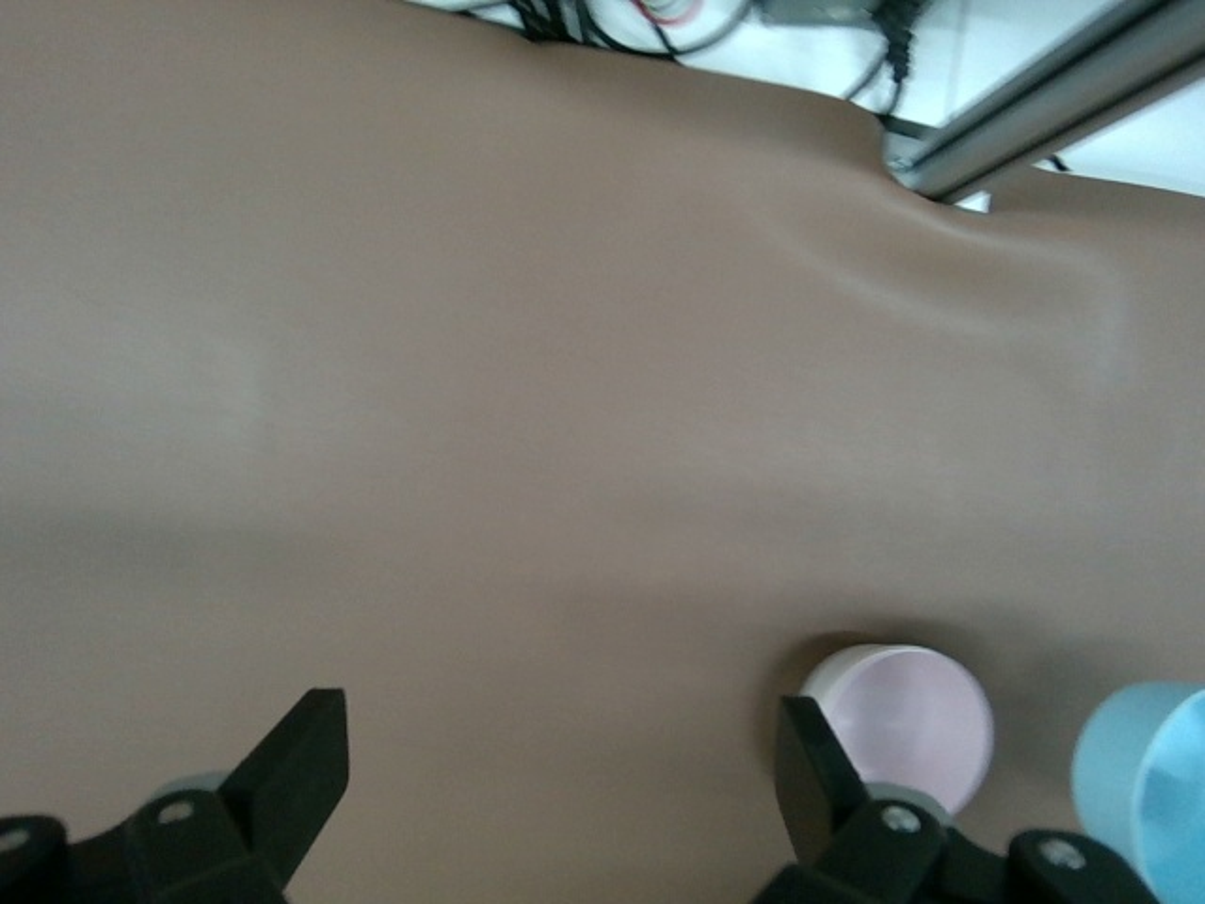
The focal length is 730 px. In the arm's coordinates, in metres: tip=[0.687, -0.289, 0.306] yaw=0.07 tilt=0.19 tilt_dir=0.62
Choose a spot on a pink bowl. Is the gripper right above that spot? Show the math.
Pink bowl: at (904, 716)
Going straight down, the gripper lands at: (517, 563)
Offset right in the image: about 0.257 m
Offset up in the image: about -0.113 m
Image right, in the arm's axes = (cos(yaw), sin(yaw)) = (cos(0.07), sin(0.07)) = (0.998, 0.070)
Image up, in the arm's axes = (-sin(yaw), cos(yaw)) = (-0.070, 0.998)
Move = offset right * image right + offset up * image up = 0.257 * (0.998, 0.070) + (-0.113) * (-0.070, 0.998) = (0.264, -0.095) m
New position = tip + move = (0.687, -0.289) + (0.264, -0.095) = (0.951, -0.384) m
Length of the move = sqrt(0.264^2 + (-0.095)^2) = 0.281 m
Lined up (within 0.02 m)? 0.281 >= 0.02, so no
